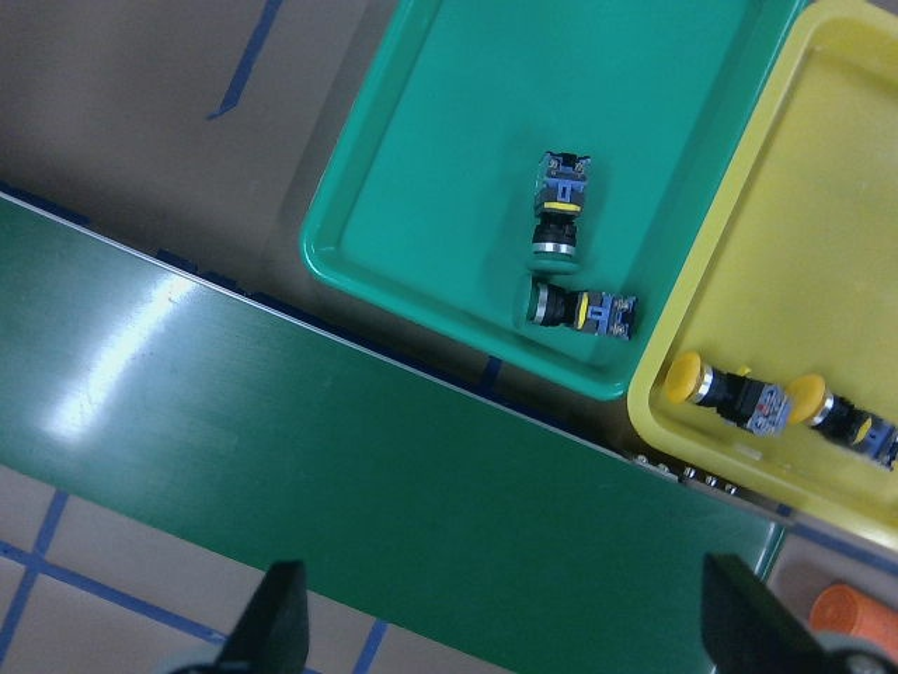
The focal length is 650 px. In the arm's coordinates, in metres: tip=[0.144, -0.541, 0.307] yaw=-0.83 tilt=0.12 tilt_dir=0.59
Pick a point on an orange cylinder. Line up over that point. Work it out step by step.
Orange cylinder: pixel (843, 610)
Spot straight below the gripper: (466, 436)
Offset right in the picture ~ 0.269 m
Offset up in the picture ~ -0.140 m
Picture right, in the arm's axes = (cos(yaw), sin(yaw)) = (cos(-0.83), sin(-0.83)) = (0.675, -0.738)
Picture up, in the arm's axes = (-sin(yaw), cos(yaw)) = (0.738, 0.675)
Move = offset right * picture right + offset up * picture up = 0.269 * (0.675, -0.738) + (-0.140) * (0.738, 0.675) = (0.078, -0.293) m
Goal = tip + move = (0.144, -0.541) + (0.078, -0.293) = (0.222, -0.834) m
Distance to move = sqrt(0.078**2 + (-0.293)**2) = 0.303 m
Lined up before the move (within 0.02 m)? 0.303 >= 0.02, so no
